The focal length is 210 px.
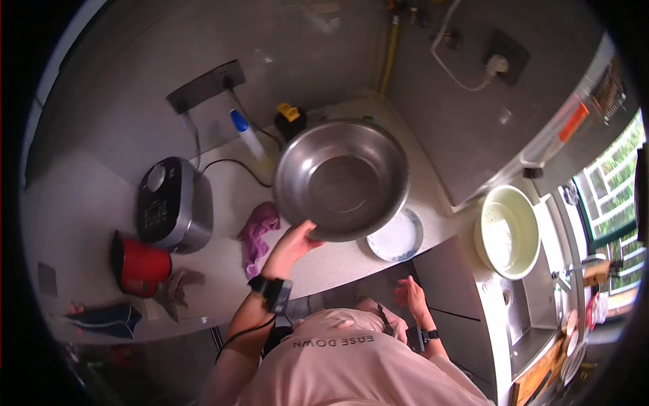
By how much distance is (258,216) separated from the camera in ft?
2.079

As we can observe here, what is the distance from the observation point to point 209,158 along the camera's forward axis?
70.5cm

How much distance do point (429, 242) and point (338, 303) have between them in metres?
0.839

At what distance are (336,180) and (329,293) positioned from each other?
0.873 metres

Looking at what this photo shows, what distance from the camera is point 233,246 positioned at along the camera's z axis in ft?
2.073

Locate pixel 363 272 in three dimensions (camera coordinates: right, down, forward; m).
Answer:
(0.086, 0.225, 0.583)

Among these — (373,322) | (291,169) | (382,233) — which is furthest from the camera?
(382,233)

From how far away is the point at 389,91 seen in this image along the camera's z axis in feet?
2.211

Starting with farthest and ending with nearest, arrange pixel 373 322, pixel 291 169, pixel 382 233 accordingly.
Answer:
pixel 382 233 > pixel 291 169 > pixel 373 322

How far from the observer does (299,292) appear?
0.563 metres

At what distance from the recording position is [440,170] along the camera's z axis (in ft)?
2.097

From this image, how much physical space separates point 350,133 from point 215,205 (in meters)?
0.532

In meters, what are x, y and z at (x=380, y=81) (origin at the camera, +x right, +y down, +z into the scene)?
(0.167, -0.422, 0.667)

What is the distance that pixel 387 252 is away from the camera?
0.592 m

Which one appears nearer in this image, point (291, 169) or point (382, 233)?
point (291, 169)

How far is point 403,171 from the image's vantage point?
1.518ft

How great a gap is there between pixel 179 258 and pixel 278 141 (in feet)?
1.899

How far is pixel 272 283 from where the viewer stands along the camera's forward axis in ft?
1.134

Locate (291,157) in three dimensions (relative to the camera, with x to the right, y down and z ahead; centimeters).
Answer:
(-11.5, -10.2, 53.6)

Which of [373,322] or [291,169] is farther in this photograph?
[291,169]

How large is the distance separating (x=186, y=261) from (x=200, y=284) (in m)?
0.094

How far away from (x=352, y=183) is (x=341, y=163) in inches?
2.89
